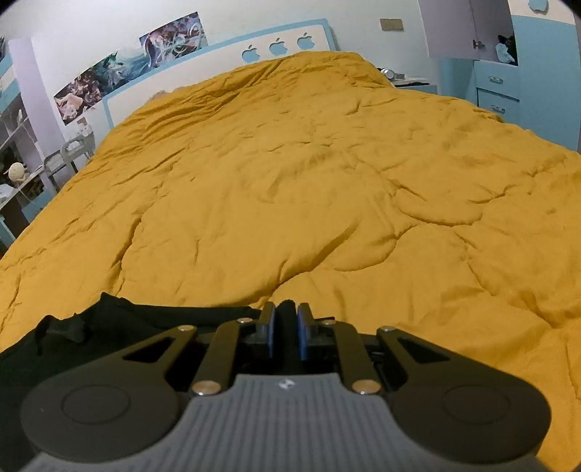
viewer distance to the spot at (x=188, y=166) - 24.7 in
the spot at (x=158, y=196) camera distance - 20.0 in
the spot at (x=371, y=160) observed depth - 14.3 in
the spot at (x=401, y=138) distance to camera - 16.2 in
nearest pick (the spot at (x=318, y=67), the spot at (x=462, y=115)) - the spot at (x=462, y=115)
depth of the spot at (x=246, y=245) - 11.1 in
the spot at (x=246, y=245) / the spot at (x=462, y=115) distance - 20.4 in
